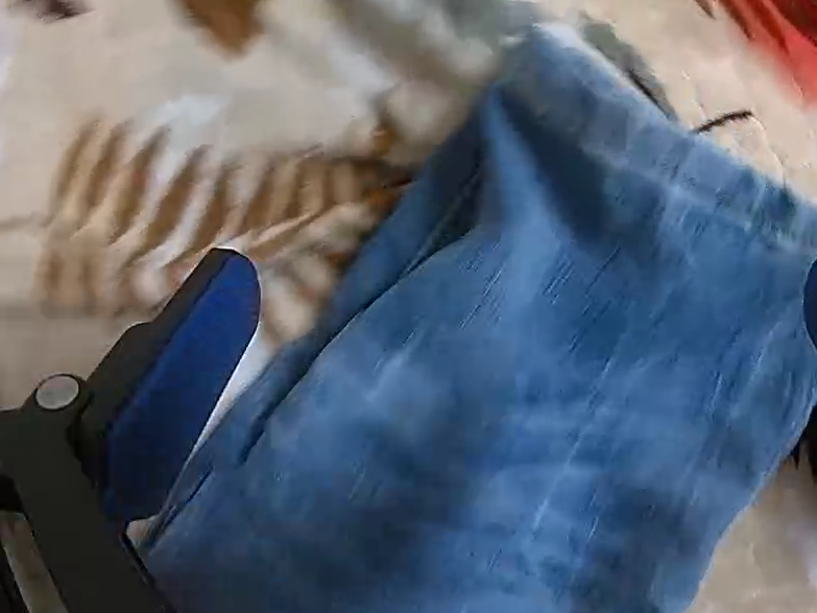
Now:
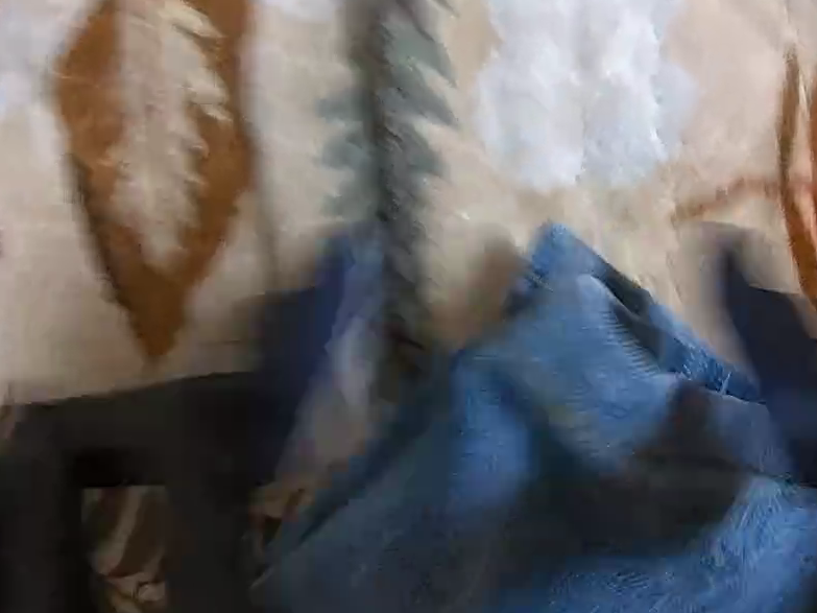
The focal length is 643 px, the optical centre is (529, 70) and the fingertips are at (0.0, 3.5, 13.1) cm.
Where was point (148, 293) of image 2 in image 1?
[224, 13]
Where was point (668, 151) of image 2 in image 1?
out of view
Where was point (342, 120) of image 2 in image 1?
out of view
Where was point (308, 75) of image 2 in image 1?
out of view
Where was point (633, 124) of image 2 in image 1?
out of view
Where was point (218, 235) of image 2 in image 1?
out of view
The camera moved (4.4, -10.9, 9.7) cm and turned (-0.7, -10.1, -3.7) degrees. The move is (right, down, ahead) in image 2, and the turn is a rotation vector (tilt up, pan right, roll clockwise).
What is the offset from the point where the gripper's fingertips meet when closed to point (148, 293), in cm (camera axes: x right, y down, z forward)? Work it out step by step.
Same point in image 1: (224, 13)
Lens distortion: too large to triangulate
Estimated depth ≈ 17.6 cm
Right of the camera ≈ -12.6 cm
Down from the camera ≈ 7.4 cm
Offset = (right, down, depth) - fingertips = (-12.6, 7.4, 17.6) - (0.0, 3.5, 13.1) = (-12.6, 3.9, 4.5) cm
Between the fingers? no
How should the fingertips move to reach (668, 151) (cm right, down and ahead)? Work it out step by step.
Same point in image 1: out of view, so can't triangulate
Estimated depth ≈ 21.5 cm
Right of the camera ≈ 4.8 cm
Down from the camera ≈ 2.8 cm
Offset = (right, down, depth) - fingertips = (4.8, 2.8, 21.5) - (0.0, 3.5, 13.1) = (4.8, -0.7, 8.4) cm
Between the fingers? no
